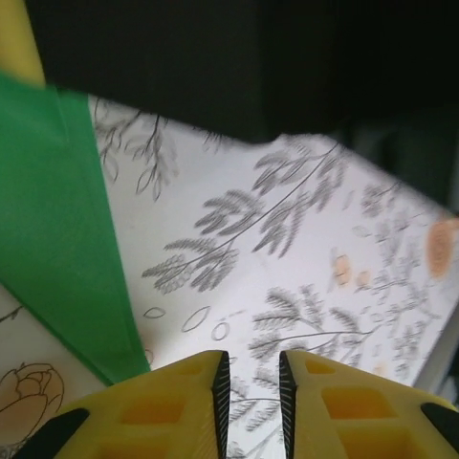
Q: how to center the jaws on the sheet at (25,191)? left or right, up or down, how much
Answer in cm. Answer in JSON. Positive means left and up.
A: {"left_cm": 5.3, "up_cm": 4.3}
